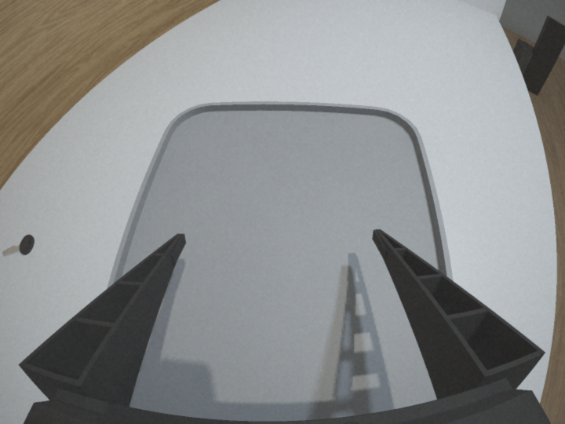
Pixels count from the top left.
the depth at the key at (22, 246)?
I'd estimate 19.4 centimetres.
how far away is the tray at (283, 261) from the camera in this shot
Looks like 18.3 centimetres.
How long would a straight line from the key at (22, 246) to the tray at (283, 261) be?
About 24.5 centimetres.
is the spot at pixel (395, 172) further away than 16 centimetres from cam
Yes
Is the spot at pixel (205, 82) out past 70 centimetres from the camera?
No
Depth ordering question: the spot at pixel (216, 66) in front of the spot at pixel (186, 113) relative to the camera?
No
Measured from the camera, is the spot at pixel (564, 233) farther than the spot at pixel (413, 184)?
Yes
